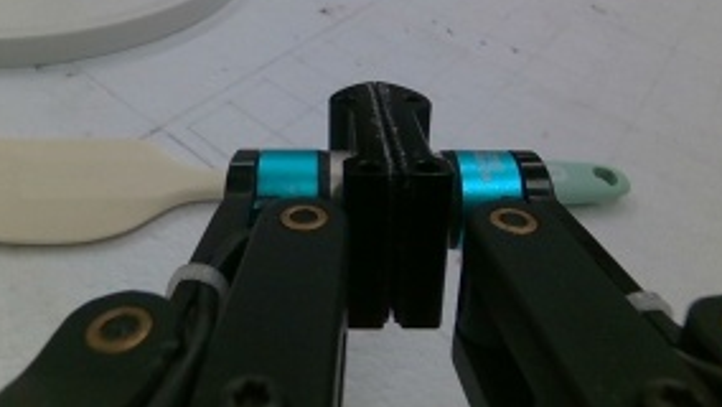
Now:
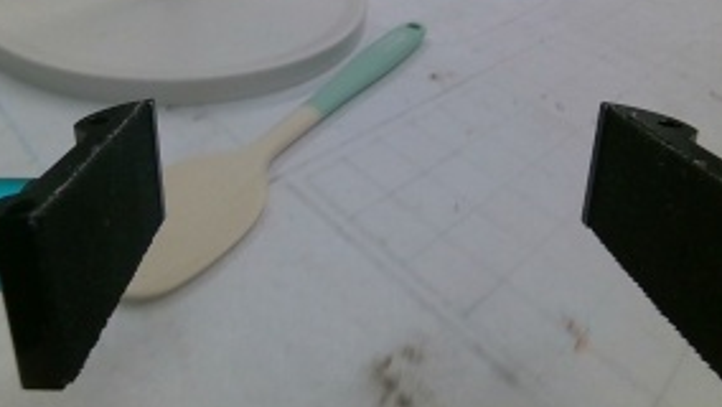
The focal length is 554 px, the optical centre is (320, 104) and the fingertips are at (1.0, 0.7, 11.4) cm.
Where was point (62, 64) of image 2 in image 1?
out of view
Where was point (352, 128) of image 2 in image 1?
[237, 70]
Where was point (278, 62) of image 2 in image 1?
[155, 8]
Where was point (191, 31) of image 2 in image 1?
out of view
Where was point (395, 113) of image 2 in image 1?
[283, 51]
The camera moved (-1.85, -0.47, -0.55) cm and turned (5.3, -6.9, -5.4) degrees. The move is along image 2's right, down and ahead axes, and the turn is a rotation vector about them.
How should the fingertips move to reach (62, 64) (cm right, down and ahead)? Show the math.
Match in image 1: out of view, so can't triangulate
Depth ≈ 22.4 cm
Right of the camera = (x - centre x) * depth / focal length = (62 - 320) * 22.4 / 554 = -10.4 cm
Down from the camera = (y - centre y) * depth / focal length = (64 - 104) * 22.4 / 554 = -1.6 cm
From the fingertips = (right, down, depth) - fingertips = (-10.4, -1.6, 22.4) - (1.0, 0.7, 11.4) = (-11.4, -2.3, 11.0) cm
If I closed now, would that point be between the fingertips? no
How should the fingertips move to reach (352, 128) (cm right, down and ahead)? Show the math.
Match in image 1: (237, 70)
Lens distortion: small
With the camera's turn undone = (237, 70) rotated by (-5.3, 6.9, 5.4) degrees = (305, 117)
Parallax in x = 305 - 352 = -47 px
Pixels from centre = 305 - 320 = -15 px
Depth = (focal length * move right - pixels from centre * move ahead) / parallax = (554 * (-1.85) - (-15) * (-0.55)) / (-47) = (-1024.9 - 8.25) / (-47) = -1033.15 / (-47) = 22.0 cm
Right of the camera = (x - centre x) * depth / focal length = (352 - 320) * 22.0 / 554 = 1.3 cm
Down from the camera = (y - centre y) * depth / focal length = (128 - 104) * 22.0 / 554 = 1.0 cm
From the fingertips = (right, down, depth) - fingertips = (1.3, 1.0, 22.0) - (1.0, 0.7, 11.4) = (0.3, 0.3, 10.6) cm
If I closed now, would that point be between the fingertips? no
